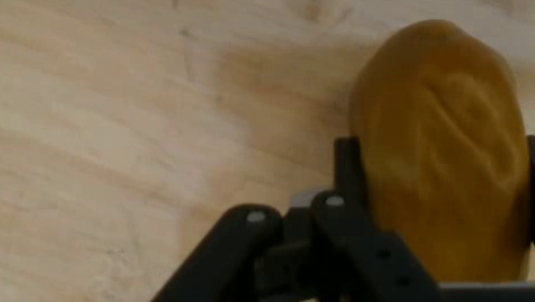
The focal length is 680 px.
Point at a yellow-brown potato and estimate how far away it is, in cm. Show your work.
Location: (440, 156)
Edge pixels: (366, 173), (526, 137)
Size in the image = sqrt((526 - 366)**2 + (173 - 137)**2) = 164 px
Real size ~ 3.9 cm
Distance from the camera = focal length * real size / size in the image = 680 * 3.9 / 164 = 16.2 cm
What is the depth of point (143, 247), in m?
0.26
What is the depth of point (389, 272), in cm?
10.6
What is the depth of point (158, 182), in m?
0.26
